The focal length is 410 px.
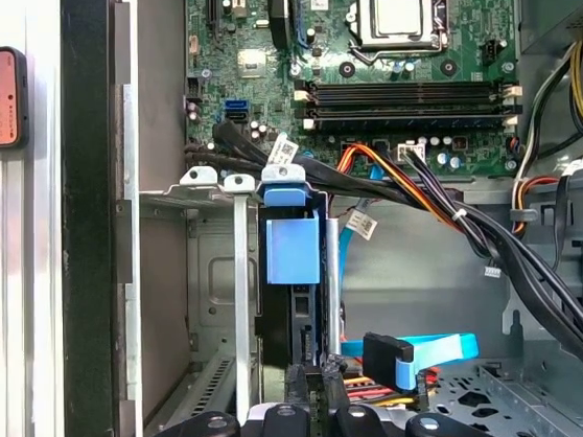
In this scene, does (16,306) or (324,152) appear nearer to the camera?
(324,152)

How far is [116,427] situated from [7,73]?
0.294 metres

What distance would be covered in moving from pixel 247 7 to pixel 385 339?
0.256 metres

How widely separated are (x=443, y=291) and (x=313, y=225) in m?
0.195

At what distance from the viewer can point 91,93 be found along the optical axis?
150 millimetres

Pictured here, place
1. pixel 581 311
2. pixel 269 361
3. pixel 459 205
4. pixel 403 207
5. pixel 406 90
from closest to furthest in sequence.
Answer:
pixel 269 361
pixel 581 311
pixel 459 205
pixel 406 90
pixel 403 207

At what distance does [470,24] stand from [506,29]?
0.027 m

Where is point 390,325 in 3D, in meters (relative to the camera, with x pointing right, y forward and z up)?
(0.076, 0.319, -0.083)

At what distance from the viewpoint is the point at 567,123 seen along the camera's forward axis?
0.310 meters

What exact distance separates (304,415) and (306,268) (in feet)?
0.204

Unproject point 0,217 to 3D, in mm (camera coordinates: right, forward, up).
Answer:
(-234, 327, 0)

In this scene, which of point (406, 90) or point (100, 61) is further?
point (406, 90)

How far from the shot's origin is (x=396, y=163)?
29.0 cm

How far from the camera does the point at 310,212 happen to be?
175 mm

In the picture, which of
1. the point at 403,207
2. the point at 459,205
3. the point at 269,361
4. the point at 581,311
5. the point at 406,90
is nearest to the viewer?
the point at 269,361

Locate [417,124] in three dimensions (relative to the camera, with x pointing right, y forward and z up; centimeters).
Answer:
(8.8, 28.8, 6.5)

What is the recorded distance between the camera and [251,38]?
1.006 ft

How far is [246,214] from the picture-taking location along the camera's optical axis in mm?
168

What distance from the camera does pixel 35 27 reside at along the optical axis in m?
0.327

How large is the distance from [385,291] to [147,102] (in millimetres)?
215

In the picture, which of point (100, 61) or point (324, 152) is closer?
point (100, 61)

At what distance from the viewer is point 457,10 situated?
30.5 cm

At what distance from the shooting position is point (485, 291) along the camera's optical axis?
0.319 metres
